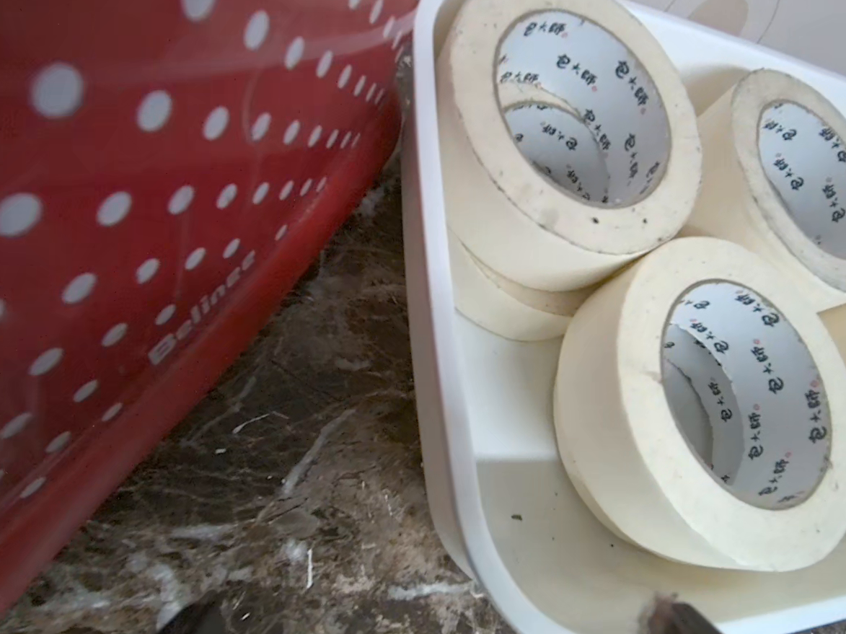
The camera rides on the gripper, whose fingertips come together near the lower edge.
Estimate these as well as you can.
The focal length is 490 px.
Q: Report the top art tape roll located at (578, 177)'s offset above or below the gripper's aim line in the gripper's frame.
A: up: 5.4 cm
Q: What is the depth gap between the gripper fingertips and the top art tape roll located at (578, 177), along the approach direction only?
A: 16.9 cm
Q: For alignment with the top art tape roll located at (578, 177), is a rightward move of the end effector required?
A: yes
